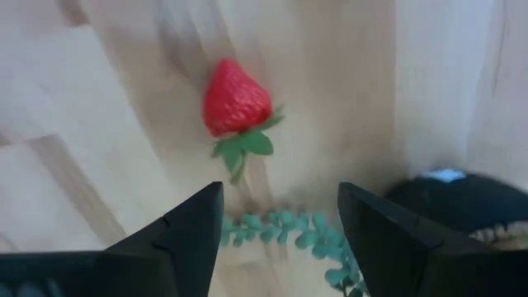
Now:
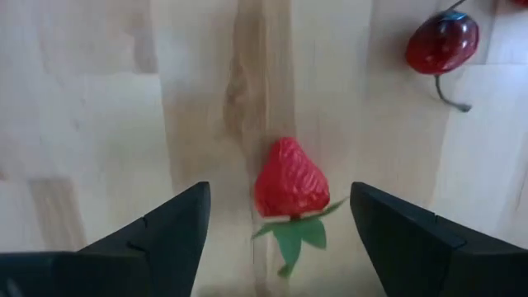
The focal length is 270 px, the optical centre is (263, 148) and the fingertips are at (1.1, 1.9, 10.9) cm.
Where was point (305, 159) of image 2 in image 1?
[246, 78]
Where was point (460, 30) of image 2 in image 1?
out of view
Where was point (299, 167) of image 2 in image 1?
[239, 86]
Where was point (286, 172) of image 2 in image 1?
[227, 92]
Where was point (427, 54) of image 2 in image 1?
out of view
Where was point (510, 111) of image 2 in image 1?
out of view
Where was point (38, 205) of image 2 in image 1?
[42, 159]
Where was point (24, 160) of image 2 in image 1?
[17, 125]
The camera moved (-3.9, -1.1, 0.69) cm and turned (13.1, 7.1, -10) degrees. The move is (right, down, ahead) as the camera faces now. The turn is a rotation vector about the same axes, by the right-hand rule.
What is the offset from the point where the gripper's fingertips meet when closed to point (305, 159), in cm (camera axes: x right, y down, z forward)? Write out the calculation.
In image 1: (246, 78)
Lens distortion: small
Without the rotation = (246, 78) rotated by (-13.1, -7.1, 10) degrees = (220, 136)
Disparity in x = 220 - 305 = -85 px
Pixels from centre = 220 - 263 = -43 px
Depth = (focal length · move right - pixels from centre · move ahead) / disparity = (270 · (-3.9) - (-43) · 0.69) / (-85) = (-1053 - (-29.67)) / (-85) = -1023.33 / (-85) = 12.0 cm
Right of the camera = (x - centre x) · depth / focal length = (305 - 263) · 12.0 / 270 = 1.9 cm
Down from the camera = (y - centre y) · depth / focal length = (159 - 148) · 12.0 / 270 = 0.5 cm
Offset = (right, down, depth) - fingertips = (1.9, 0.5, 12.0) - (1.1, 1.9, 10.9) = (0.8, -1.4, 1.1) cm
If I closed now, would that point be between the fingertips? maybe
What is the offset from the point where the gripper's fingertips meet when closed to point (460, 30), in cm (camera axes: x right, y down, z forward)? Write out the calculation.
In image 1: out of view, so can't triangulate
Estimated depth ≈ 9.8 cm
Right of the camera ≈ 7.3 cm
Down from the camera ≈ -4.4 cm
Offset = (right, down, depth) - fingertips = (7.3, -4.4, 9.8) - (1.1, 1.9, 10.9) = (6.2, -6.3, -1.1) cm
If I closed now, would that point be between the fingertips? no
